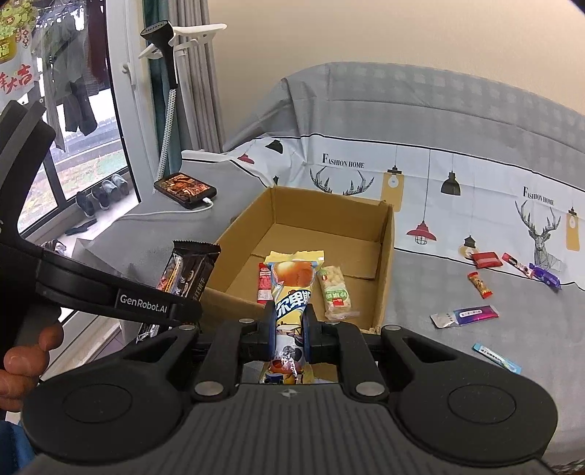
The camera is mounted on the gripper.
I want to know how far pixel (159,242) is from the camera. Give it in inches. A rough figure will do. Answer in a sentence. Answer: The range from the camera to pixel (159,242) is 17 inches.
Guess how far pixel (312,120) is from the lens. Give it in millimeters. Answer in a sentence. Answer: Seen from the camera, pixel (312,120) lies at a depth of 767 millimeters.
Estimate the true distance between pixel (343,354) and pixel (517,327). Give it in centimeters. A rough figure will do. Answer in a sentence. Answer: Between pixel (343,354) and pixel (517,327), the distance is 55 centimeters.
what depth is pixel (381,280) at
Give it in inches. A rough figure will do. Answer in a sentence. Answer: The camera is separated from pixel (381,280) by 16 inches.
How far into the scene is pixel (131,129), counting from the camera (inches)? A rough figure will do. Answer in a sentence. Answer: Pixel (131,129) lies at roughly 39 inches from the camera.
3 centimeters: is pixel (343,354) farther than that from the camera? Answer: Yes
